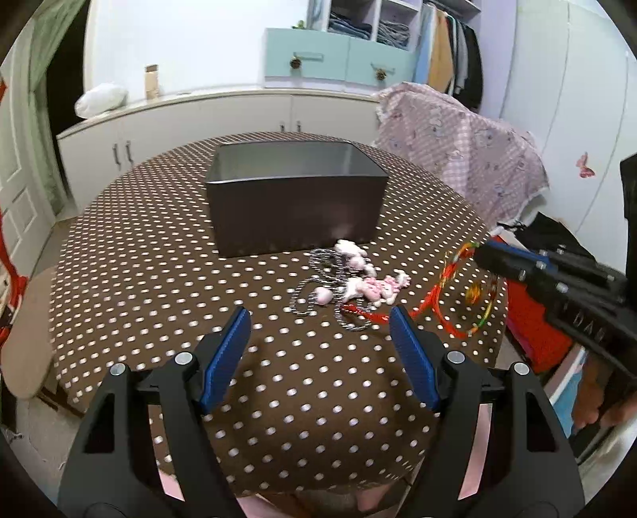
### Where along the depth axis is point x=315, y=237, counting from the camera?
0.202 metres.

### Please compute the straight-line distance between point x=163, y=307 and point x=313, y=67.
1.098 metres.

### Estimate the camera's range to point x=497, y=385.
0.056 metres.

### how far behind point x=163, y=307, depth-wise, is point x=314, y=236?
0.056 metres.

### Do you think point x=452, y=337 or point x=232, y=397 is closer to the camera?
Point x=232, y=397.

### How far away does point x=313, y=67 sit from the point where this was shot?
0.870 metres.

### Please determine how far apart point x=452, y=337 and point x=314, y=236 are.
0.135 metres.

